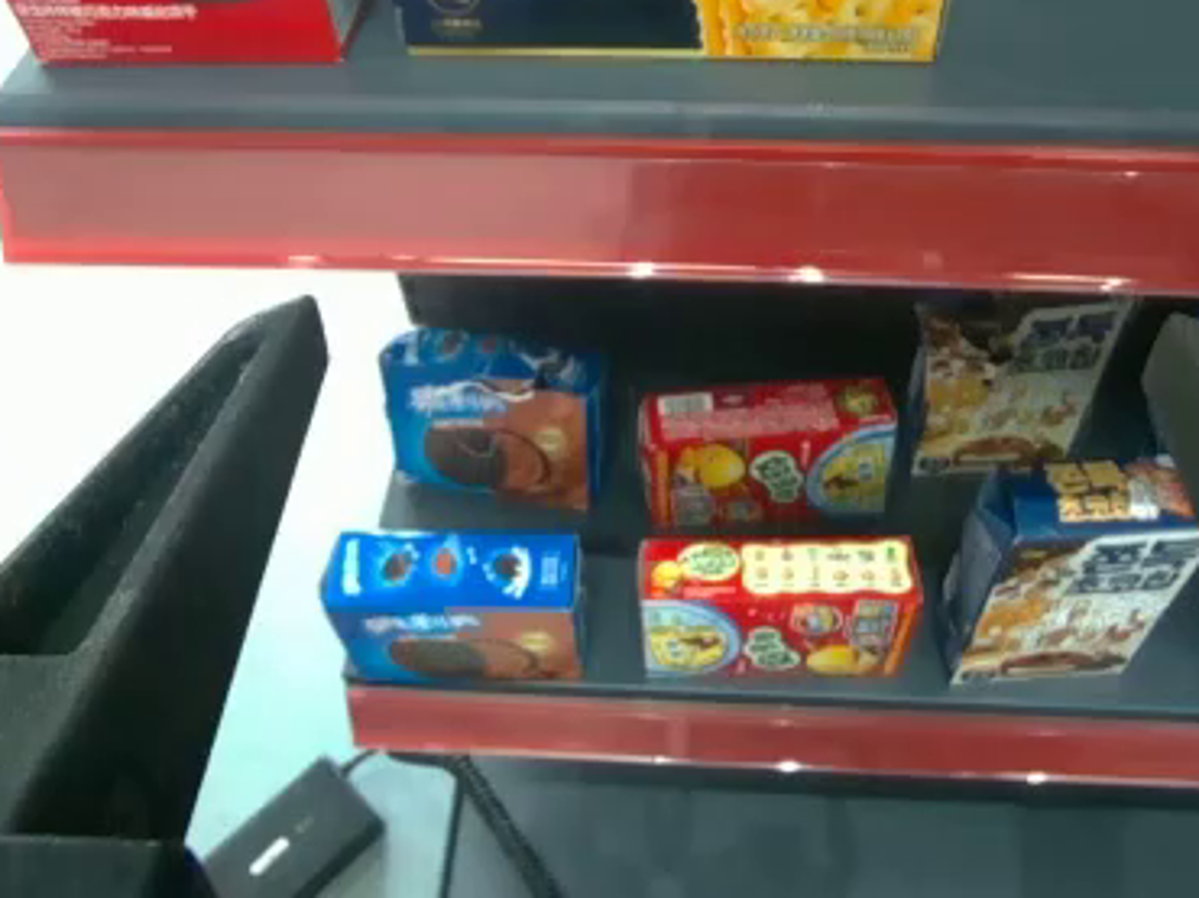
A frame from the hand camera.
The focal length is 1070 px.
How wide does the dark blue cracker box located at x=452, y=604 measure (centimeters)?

I'd put it at 8.2 cm.

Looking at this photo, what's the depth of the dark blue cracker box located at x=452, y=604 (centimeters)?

Approximately 54.3 cm.

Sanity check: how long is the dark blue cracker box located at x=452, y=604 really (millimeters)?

I make the dark blue cracker box located at x=452, y=604 about 131 mm.

